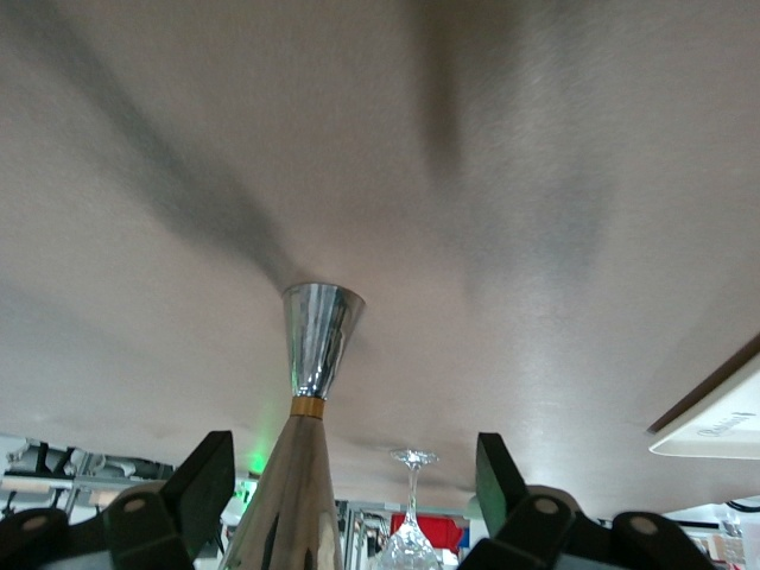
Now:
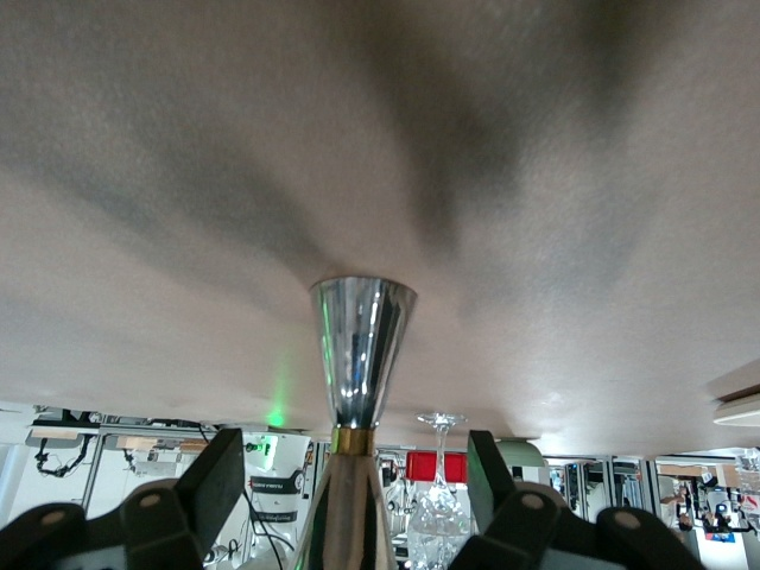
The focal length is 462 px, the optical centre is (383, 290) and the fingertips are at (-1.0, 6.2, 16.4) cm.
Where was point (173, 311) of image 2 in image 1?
[172, 316]
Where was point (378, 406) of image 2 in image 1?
[329, 381]
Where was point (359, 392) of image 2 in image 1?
[315, 366]
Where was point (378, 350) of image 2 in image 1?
[331, 338]
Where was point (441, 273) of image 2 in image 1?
[389, 279]
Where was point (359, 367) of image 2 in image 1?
[316, 347]
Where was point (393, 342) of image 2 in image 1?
[343, 336]
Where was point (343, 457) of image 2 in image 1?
[298, 421]
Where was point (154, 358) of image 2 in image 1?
[149, 370]
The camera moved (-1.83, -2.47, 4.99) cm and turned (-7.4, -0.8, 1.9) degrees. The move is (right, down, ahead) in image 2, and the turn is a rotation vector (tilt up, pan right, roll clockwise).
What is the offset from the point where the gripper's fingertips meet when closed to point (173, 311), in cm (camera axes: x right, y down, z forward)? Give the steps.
In image 1: (172, 316)
Lens distortion: small
Without the rotation = (172, 316) rotated by (7.4, 0.8, -1.9) degrees = (180, 263)
Disparity in y = 263 − 311 = -48 px
Pixels from centre = 263 − 290 = -27 px
Depth = (focal length × move down − pixels from centre × move ahead) ÷ disparity = (462 × (-2.47) − (-27) × 4.99) ÷ (-48) = (-1141.14 − (-134.73)) ÷ (-48) = -1006.41 ÷ (-48) = 21.0 cm
Right of the camera = (x − centre x) × depth ÷ focal length = (173 − 383) × 21.0 ÷ 462 = -9.5 cm
Down from the camera = (y − centre y) × depth ÷ focal length = (311 − 290) × 21.0 ÷ 462 = 1.0 cm
Offset = (right, down, depth) − fingertips = (-9.5, 1.0, 21.0) − (-1.0, 6.2, 16.4) = (-8.5, -5.2, 4.6) cm
Would the fingertips close on that exact spot? no
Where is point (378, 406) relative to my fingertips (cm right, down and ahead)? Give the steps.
In image 1: (329, 381)
Lens distortion: small
Without the rotation = (329, 381) rotated by (7.4, 0.8, -1.9) degrees = (338, 322)
Disparity in y = 322 − 406 = -84 px
Pixels from centre = 322 − 290 = 32 px
Depth = (focal length × move down − pixels from centre × move ahead) ÷ disparity = (462 × (-2.47) − 32 × 4.99) ÷ (-84) = (-1141.14 − 159.68) ÷ (-84) = -1300.82 ÷ (-84) = 15.5 cm
Right of the camera = (x − centre x) × depth ÷ focal length = (378 − 383) × 15.5 ÷ 462 = -0.2 cm
Down from the camera = (y − centre y) × depth ÷ focal length = (406 − 290) × 15.5 ÷ 462 = 3.9 cm
Offset = (right, down, depth) − fingertips = (-0.2, 3.9, 15.5) − (-1.0, 6.2, 16.4) = (0.8, -2.3, -0.9) cm
Would the fingertips close on that exact spot? no
